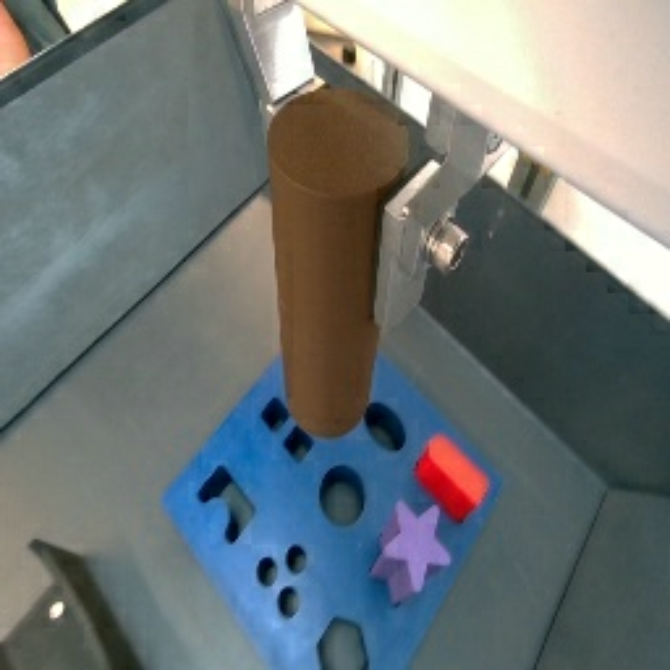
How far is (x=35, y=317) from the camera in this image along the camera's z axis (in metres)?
0.456

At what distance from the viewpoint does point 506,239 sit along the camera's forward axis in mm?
409

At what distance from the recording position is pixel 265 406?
412mm

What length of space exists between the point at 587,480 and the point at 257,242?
44.5 centimetres

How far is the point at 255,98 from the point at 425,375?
373 mm

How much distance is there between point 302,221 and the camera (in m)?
0.113

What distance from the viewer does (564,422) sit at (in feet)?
1.443

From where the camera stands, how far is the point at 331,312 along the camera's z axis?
0.132 metres

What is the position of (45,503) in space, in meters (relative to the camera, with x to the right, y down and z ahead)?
(-0.294, 0.132, 0.422)

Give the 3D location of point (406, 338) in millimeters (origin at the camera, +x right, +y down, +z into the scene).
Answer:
(97, 4, 498)

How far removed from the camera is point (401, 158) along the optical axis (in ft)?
0.378

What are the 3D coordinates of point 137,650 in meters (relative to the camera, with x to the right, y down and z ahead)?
(-0.176, 0.219, 0.374)

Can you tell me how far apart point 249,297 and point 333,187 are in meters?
0.425

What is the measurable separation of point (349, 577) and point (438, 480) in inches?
3.92

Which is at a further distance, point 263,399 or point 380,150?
point 263,399

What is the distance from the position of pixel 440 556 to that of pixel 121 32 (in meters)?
0.547

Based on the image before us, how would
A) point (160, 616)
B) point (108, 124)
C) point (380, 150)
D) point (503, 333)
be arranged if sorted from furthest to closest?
1. point (108, 124)
2. point (503, 333)
3. point (160, 616)
4. point (380, 150)

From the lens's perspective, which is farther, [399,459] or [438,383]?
[438,383]

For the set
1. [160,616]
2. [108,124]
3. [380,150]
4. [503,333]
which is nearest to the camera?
[380,150]

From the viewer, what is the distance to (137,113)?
501 millimetres

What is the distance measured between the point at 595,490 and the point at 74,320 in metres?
0.600

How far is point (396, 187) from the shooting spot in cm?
11.3

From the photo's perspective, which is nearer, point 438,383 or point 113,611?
point 113,611
